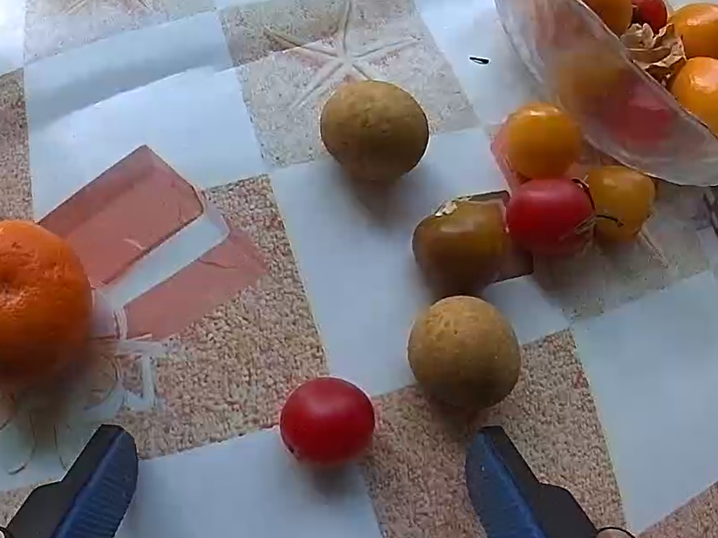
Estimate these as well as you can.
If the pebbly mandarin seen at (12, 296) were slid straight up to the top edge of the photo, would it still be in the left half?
yes
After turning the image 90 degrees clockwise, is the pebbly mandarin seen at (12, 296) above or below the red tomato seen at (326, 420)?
above
